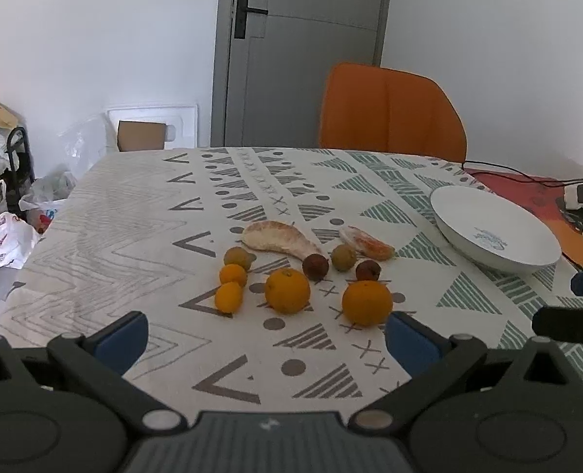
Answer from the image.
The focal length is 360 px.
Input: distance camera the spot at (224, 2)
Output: 1.43 m.
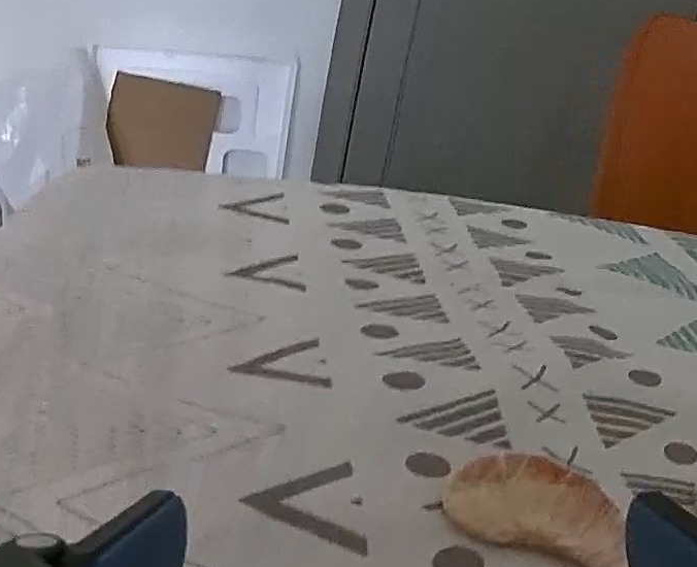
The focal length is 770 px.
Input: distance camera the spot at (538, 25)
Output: 1.66 m.
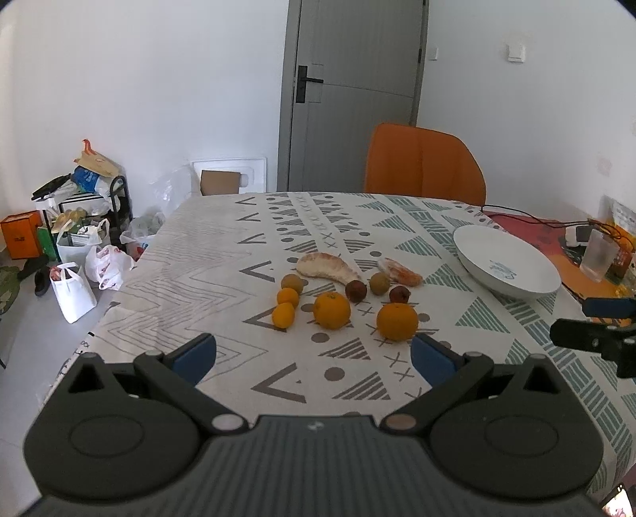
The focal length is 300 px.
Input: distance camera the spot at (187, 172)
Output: 1.52 m.
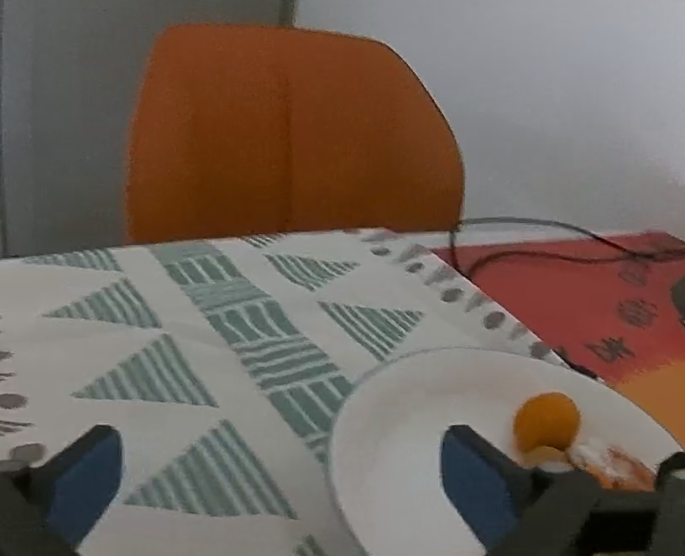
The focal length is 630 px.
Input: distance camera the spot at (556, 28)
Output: 0.97 m.
